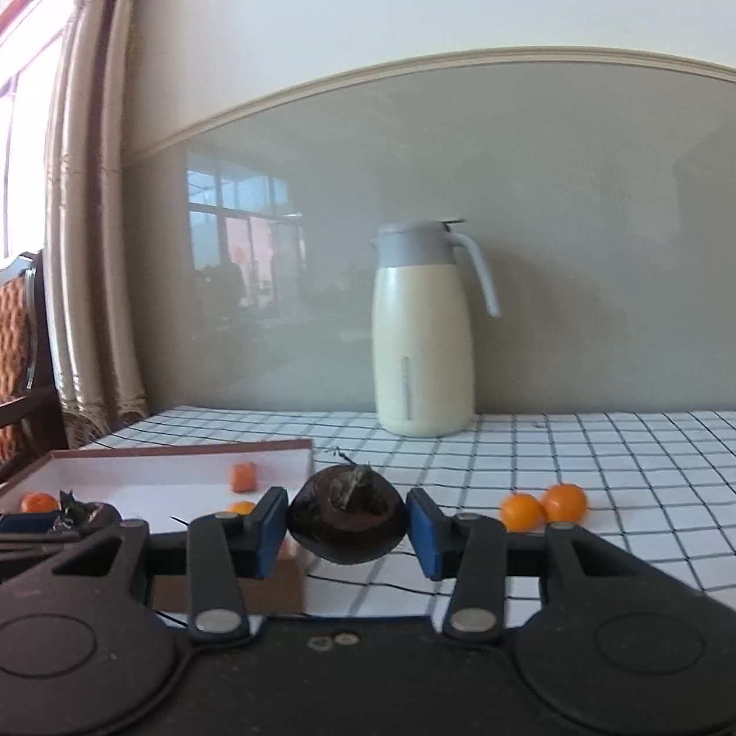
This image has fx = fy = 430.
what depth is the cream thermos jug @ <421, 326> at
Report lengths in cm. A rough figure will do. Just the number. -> 51
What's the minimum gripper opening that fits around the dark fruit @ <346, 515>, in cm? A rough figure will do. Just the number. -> 3
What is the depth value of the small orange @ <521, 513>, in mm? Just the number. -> 307
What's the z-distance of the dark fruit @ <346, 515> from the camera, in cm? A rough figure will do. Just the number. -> 12
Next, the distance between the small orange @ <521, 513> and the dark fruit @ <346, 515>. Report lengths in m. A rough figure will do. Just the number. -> 0.23
